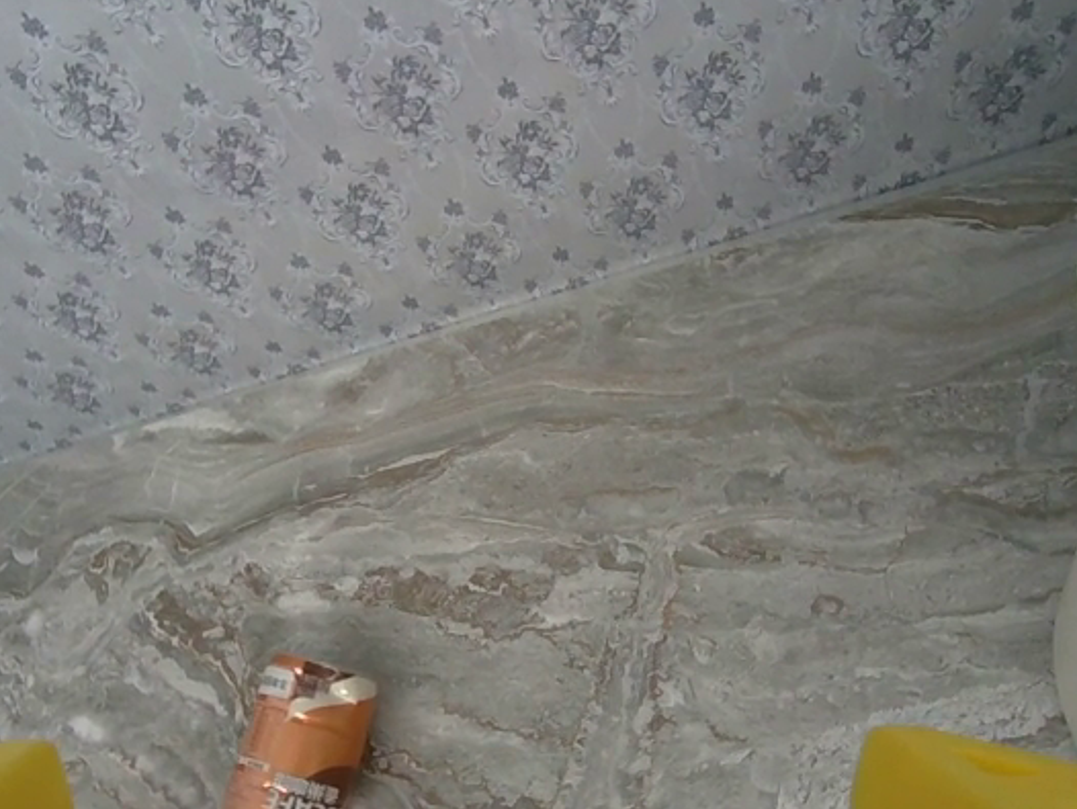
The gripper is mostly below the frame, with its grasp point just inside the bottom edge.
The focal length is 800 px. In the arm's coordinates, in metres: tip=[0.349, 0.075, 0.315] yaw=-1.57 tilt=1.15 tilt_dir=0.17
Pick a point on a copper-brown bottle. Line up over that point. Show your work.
Copper-brown bottle: pixel (293, 797)
Going straight down, the gripper lands: below the picture
Offset right in the picture ≈ -0.171 m
Offset up in the picture ≈ 0.084 m
Picture right, in the arm's axes = (cos(yaw), sin(yaw)) = (cos(-1.57), sin(-1.57)) = (0.001, -1.000)
Picture up, in the arm's axes = (-sin(yaw), cos(yaw)) = (1.000, 0.001)
Move = offset right × picture right + offset up × picture up = -0.171 × (0.001, -1.000) + 0.084 × (1.000, 0.001) = (0.084, 0.171) m
Goal = tip + move = (0.349, 0.075) + (0.084, 0.171) = (0.433, 0.246) m
Length of the move = √(0.084² + 0.171²) = 0.191 m
Already lined up (within 0.02 m)? 0.191 ≥ 0.02, so no
